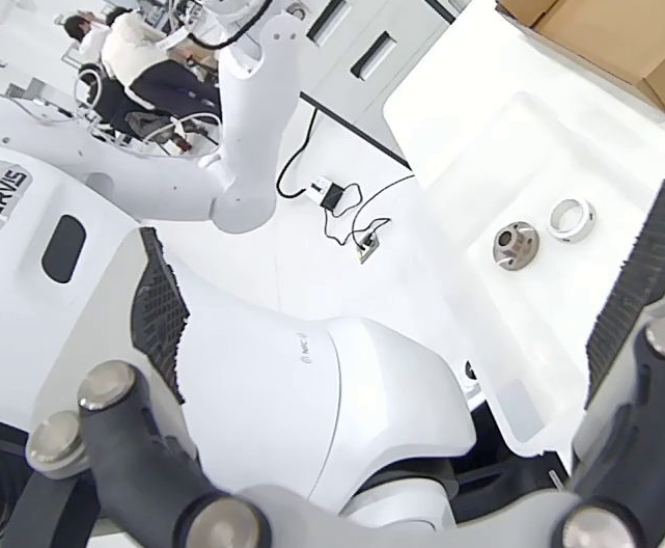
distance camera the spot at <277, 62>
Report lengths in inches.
approx. 21.5 inches
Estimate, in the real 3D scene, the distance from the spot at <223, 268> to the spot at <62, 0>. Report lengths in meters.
approx. 4.215 meters
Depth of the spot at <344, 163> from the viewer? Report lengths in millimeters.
approx. 2740 millimeters
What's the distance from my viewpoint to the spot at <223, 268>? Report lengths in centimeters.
approx. 349.4 centimeters
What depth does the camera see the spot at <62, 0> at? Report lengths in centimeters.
approx. 553.4 centimeters
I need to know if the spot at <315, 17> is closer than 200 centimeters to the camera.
yep
